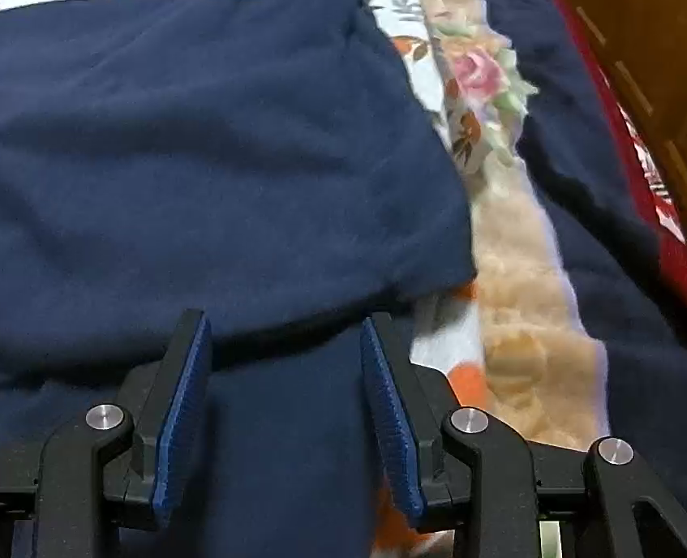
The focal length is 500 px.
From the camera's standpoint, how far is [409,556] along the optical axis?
117mm

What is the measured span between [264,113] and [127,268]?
82 millimetres

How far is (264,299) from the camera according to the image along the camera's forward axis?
14.5 centimetres

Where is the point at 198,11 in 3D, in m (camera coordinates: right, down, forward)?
(-0.076, -0.142, 0.231)

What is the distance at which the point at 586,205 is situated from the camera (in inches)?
20.05

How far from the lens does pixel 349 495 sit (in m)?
0.12

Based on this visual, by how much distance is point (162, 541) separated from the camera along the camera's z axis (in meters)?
0.11

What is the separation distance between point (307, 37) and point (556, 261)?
37.2 centimetres

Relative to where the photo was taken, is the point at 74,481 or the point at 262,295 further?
the point at 262,295

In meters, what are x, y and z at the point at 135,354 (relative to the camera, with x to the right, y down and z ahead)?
(-0.060, 0.024, 0.137)

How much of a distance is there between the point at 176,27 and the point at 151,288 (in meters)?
0.15

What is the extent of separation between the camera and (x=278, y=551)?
0.377 feet

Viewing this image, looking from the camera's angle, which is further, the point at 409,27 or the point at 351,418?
the point at 409,27

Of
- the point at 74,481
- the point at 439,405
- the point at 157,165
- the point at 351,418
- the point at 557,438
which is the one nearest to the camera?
the point at 74,481

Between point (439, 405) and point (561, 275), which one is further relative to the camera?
point (561, 275)

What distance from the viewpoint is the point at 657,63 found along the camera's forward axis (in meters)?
1.10

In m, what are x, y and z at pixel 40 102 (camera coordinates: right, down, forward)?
(-0.143, -0.080, 0.195)

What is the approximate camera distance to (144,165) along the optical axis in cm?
17.6

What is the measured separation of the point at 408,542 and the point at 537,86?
671 millimetres

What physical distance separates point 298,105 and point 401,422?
5.66 inches

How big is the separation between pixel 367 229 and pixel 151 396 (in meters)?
0.09

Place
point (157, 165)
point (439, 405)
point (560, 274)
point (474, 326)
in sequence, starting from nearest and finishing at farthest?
point (439, 405)
point (474, 326)
point (157, 165)
point (560, 274)

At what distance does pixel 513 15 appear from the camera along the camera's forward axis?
0.75 metres
